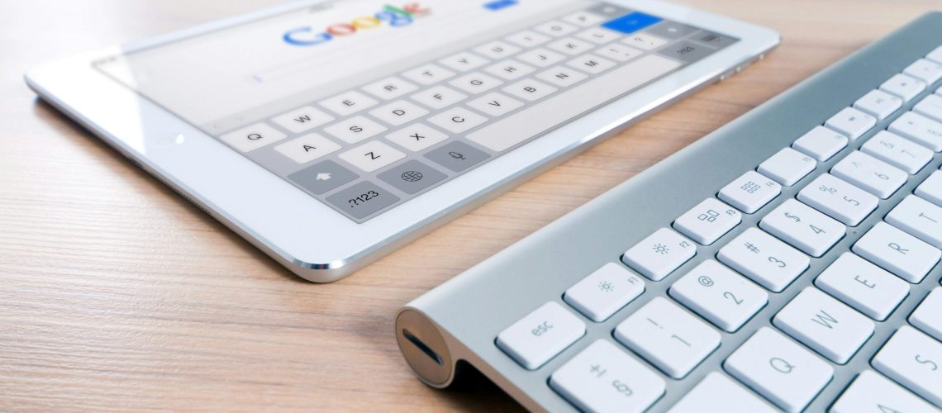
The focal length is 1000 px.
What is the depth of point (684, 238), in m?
0.217
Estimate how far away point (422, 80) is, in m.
0.301
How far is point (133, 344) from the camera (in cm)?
21.3
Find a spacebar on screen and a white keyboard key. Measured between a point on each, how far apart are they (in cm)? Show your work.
Spacebar on screen: at (570, 103), depth: about 28.5 cm
White keyboard key: at (668, 337), depth: about 19.2 cm
Difference across the image: about 5.5 cm
Depth difference = 28.5 - 19.2 = 9.3 cm
Straight-line distance = sqrt(difference across the image^2 + depth difference^2) = sqrt(5.5^2 + 9.3^2) = 10.8 cm
